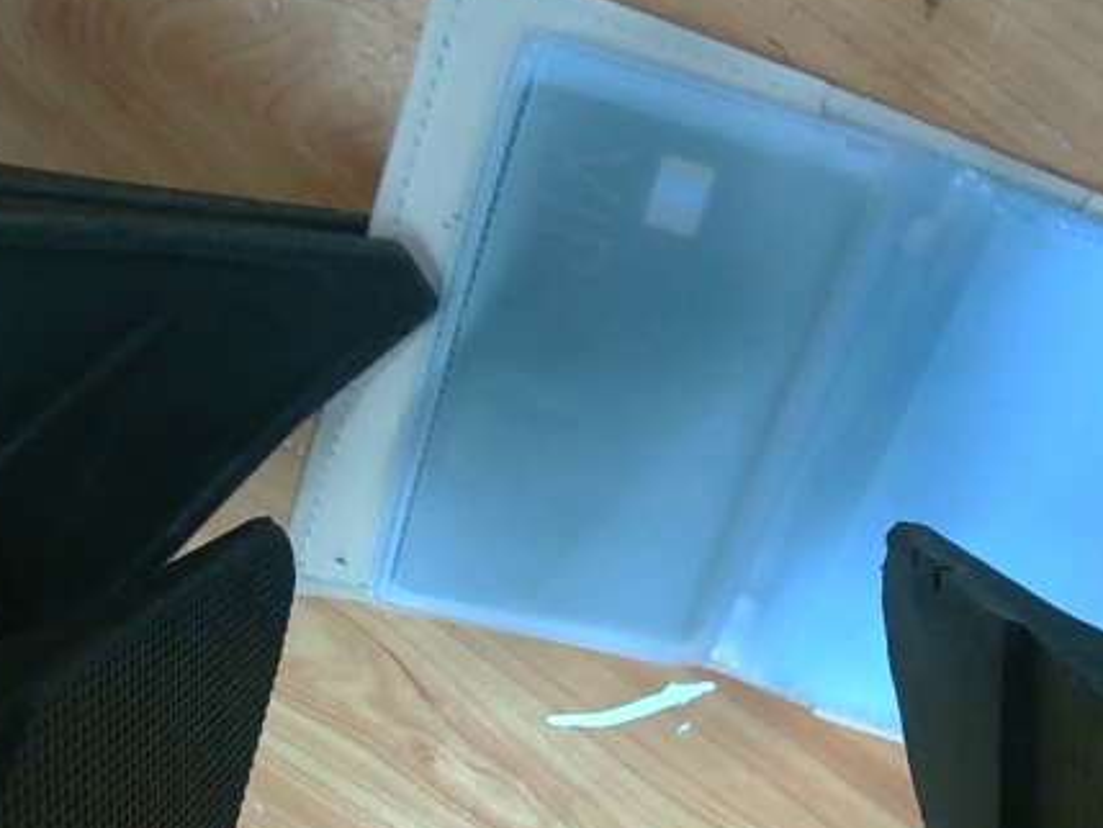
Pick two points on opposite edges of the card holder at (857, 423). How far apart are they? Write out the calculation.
Real span: about 10.5 cm
Endpoints: (782, 696), (939, 131)
Apparent span = sqrt((939 - 782)^2 + (696 - 131)^2) = 586 px
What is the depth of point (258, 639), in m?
0.137
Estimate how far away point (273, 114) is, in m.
0.179
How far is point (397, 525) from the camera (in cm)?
19.9
